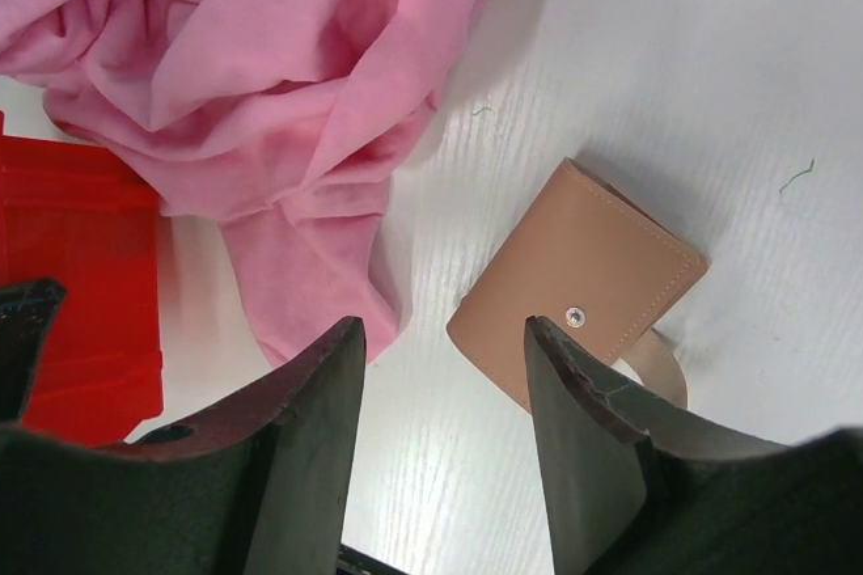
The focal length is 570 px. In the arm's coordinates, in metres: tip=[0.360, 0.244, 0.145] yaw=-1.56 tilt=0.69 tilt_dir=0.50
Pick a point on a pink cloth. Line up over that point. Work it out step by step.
Pink cloth: at (253, 77)
Where the gripper would land: (535, 233)
Gap right in the picture ~ -0.109 m
Gap up in the picture ~ 0.064 m
Picture right, in the arm's axes = (cos(yaw), sin(yaw)) = (cos(-1.56), sin(-1.56)) = (0.011, -1.000)
Picture up, in the arm's axes = (-sin(yaw), cos(yaw)) = (1.000, 0.011)
Move = gap right * picture right + gap up * picture up = -0.109 * (0.011, -1.000) + 0.064 * (1.000, 0.011) = (0.063, 0.110) m
New position = tip + move = (0.360, 0.244) + (0.063, 0.110) = (0.423, 0.354) m
Distance to move = sqrt(0.063**2 + 0.110**2) = 0.127 m
Already lined up (within 0.02 m)? 0.127 >= 0.02, so no
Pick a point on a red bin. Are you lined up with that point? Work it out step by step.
Red bin: at (37, 207)
Where the gripper would land: (535, 233)
Gap right in the picture ~ -0.223 m
Gap up in the picture ~ 0.007 m
Picture right, in the arm's axes = (cos(yaw), sin(yaw)) = (cos(-1.56), sin(-1.56)) = (0.011, -1.000)
Picture up, in the arm's axes = (-sin(yaw), cos(yaw)) = (1.000, 0.011)
Move = gap right * picture right + gap up * picture up = -0.223 * (0.011, -1.000) + 0.007 * (1.000, 0.011) = (0.005, 0.223) m
New position = tip + move = (0.360, 0.244) + (0.005, 0.223) = (0.365, 0.467) m
Distance to move = sqrt(0.005**2 + 0.223**2) = 0.223 m
Lined up (within 0.02 m)? 0.223 >= 0.02, so no
